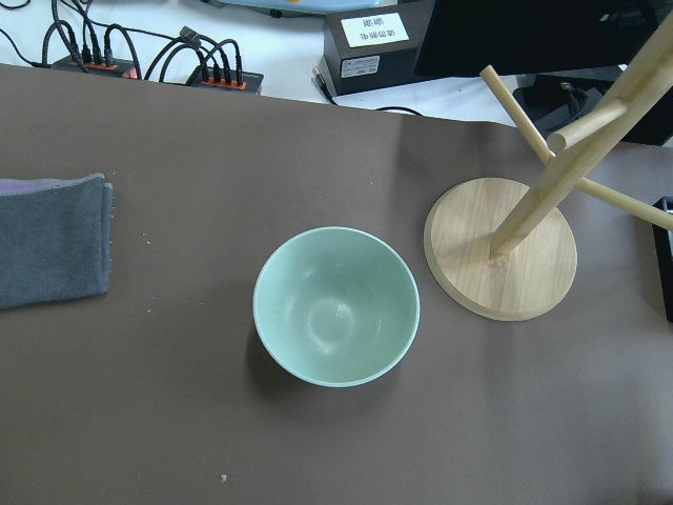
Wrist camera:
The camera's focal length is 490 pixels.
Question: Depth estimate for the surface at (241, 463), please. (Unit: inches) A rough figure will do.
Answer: 15

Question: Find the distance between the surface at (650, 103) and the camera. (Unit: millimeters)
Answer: 270

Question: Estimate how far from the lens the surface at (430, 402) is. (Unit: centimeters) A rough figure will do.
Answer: 42

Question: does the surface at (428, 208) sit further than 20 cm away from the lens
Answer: yep

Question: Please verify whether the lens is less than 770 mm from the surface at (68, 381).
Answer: yep

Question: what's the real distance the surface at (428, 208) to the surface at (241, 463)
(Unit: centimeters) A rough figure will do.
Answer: 29

